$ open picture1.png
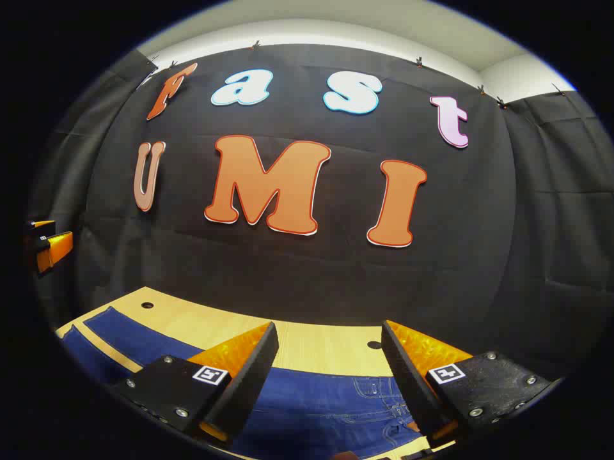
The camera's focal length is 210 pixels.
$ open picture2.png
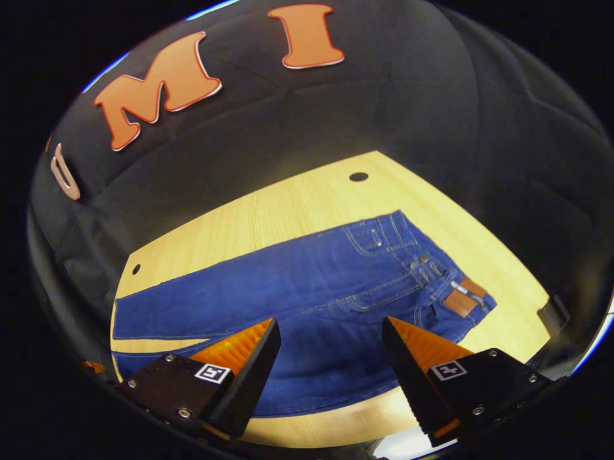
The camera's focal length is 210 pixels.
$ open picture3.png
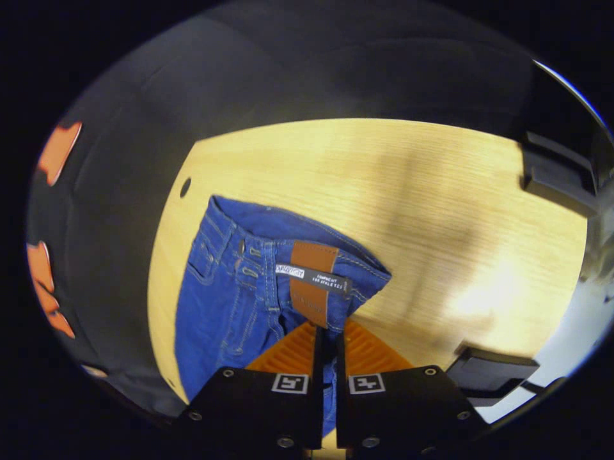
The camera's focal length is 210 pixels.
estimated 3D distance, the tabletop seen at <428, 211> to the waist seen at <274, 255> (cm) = 12.0
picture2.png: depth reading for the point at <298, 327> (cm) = 25.8
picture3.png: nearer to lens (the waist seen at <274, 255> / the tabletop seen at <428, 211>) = tabletop
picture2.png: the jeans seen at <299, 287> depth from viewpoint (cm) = 31.7
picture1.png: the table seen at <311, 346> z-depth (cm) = 52.8
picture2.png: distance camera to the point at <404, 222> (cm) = 36.6
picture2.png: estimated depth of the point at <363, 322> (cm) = 23.7
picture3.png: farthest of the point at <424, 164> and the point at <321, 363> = point at <424, 164>
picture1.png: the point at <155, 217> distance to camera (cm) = 57.8
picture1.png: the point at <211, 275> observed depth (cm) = 63.5
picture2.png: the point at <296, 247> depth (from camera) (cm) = 39.6
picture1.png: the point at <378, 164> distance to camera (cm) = 55.4
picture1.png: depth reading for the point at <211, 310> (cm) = 66.2
